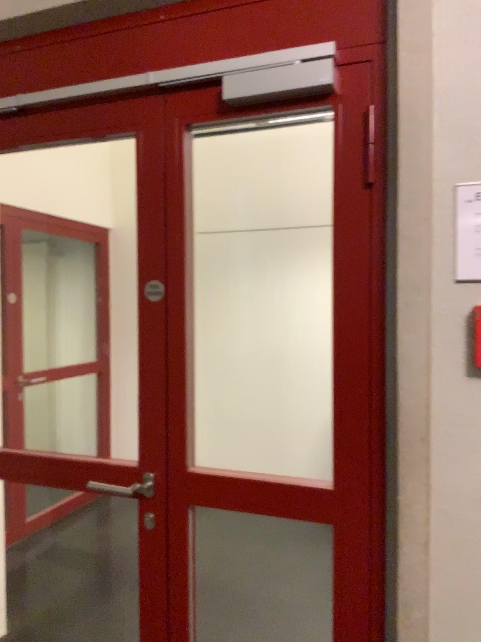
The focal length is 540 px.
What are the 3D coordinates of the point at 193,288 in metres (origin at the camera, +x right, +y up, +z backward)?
(-0.38, 0.21, -4.38)

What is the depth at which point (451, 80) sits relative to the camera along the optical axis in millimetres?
1202

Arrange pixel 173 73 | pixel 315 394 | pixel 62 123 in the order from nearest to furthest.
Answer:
pixel 173 73
pixel 62 123
pixel 315 394

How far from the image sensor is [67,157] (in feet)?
13.1

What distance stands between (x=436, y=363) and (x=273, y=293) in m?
3.00

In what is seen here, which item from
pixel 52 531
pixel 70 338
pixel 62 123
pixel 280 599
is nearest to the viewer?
pixel 62 123

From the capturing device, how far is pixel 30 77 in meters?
1.63

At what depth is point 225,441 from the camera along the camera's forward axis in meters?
4.36

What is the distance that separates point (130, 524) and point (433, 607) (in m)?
2.93

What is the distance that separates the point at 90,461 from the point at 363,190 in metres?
1.11

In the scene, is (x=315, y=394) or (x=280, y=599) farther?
(x=315, y=394)

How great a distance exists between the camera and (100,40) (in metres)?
1.55

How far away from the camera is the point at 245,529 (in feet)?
11.9

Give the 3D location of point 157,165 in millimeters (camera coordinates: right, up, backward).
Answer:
(-227, 412, -1497)

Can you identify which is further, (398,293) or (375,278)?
(375,278)

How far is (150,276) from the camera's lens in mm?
1519

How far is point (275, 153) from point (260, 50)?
2848 millimetres

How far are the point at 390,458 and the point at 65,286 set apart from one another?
4180mm

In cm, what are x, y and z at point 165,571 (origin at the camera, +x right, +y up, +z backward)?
(-21, -73, -152)

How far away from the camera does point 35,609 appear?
2713 mm

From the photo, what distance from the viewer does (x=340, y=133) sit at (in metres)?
1.32

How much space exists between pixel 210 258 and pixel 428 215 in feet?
10.7

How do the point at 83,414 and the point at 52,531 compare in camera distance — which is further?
the point at 83,414
